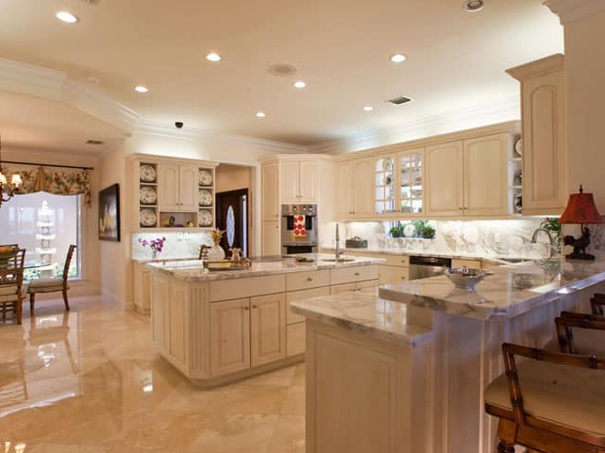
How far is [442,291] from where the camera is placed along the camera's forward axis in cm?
149

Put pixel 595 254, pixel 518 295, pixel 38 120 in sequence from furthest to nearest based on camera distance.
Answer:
pixel 38 120 → pixel 595 254 → pixel 518 295

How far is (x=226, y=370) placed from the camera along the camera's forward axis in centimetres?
312

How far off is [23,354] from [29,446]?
205 centimetres

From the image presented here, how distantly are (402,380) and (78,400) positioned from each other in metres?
2.61

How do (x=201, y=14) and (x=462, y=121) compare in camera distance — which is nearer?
(x=201, y=14)

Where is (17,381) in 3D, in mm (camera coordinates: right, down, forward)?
(-2343, 1279, 3353)

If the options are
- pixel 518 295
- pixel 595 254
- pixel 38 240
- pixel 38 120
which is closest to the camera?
pixel 518 295

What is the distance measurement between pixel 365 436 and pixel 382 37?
9.80ft

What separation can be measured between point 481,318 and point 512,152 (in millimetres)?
4037

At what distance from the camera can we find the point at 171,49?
3546 mm

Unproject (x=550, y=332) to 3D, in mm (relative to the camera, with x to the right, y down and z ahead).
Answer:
(1485, 636, 2298)

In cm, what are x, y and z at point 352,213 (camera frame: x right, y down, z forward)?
(84, -22, 653)

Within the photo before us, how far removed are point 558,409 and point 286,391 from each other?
2079mm

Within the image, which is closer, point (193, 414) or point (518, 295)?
point (518, 295)

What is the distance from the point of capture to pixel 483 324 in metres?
1.74

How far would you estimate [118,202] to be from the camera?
6.32 metres

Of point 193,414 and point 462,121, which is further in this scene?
point 462,121

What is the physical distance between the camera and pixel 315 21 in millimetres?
3035

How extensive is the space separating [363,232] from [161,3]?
15.6 feet

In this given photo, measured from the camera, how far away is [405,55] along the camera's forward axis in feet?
11.9

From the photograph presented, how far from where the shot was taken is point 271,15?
9.74 ft

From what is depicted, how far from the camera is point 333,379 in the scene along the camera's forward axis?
1.71 meters
